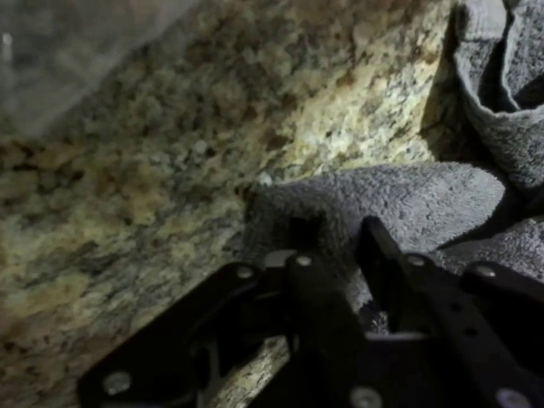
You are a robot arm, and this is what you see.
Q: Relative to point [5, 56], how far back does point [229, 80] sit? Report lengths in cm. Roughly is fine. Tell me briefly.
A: By about 4 cm.
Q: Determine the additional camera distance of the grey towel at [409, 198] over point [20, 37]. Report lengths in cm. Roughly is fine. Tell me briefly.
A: The grey towel at [409, 198] is 7 cm farther back.
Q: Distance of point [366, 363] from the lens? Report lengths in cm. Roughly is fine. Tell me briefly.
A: Point [366, 363] sits about 8 cm away.
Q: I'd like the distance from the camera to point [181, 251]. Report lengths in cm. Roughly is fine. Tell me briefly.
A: Approximately 16 cm.
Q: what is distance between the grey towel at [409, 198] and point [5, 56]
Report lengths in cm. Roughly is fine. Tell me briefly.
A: ~15 cm
